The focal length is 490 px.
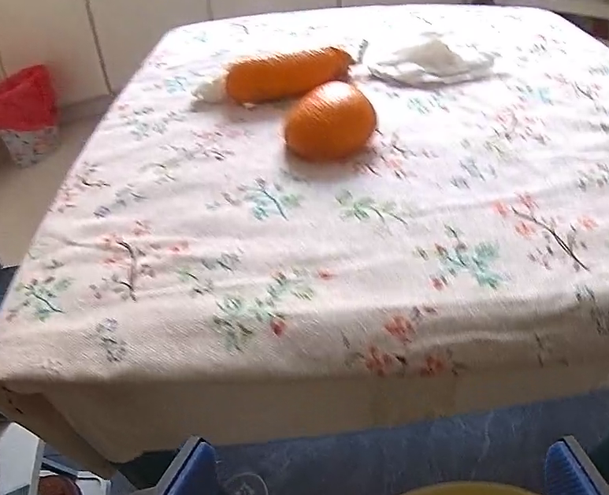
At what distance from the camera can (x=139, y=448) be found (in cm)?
22.7

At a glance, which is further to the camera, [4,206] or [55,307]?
[4,206]

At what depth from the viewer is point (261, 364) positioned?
0.574ft

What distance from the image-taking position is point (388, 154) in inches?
10.89

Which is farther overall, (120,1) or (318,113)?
(120,1)

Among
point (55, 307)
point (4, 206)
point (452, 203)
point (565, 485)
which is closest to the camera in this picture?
point (565, 485)

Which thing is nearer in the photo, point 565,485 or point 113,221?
point 565,485

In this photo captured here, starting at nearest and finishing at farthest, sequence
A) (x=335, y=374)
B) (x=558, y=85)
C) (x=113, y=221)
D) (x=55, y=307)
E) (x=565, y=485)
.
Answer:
(x=565, y=485) < (x=335, y=374) < (x=55, y=307) < (x=113, y=221) < (x=558, y=85)

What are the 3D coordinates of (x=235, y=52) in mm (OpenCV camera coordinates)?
(-73, -193, 452)

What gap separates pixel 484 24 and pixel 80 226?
45.4cm

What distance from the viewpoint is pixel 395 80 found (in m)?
0.366

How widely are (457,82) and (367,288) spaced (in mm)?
238

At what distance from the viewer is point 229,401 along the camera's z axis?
183 mm

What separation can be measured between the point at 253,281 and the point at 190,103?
0.221 meters

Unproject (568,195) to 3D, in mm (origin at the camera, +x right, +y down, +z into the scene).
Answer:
(139, -32, 231)

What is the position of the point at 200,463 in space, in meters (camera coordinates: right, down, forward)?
(-0.026, 0.049, 0.104)

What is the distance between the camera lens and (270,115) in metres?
0.335

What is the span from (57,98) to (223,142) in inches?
55.47

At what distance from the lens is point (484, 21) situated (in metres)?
0.488

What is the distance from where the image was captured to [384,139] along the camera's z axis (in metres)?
0.291

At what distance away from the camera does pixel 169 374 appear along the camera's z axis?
175 millimetres

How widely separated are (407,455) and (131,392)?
0.465 meters

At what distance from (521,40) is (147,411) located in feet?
1.540
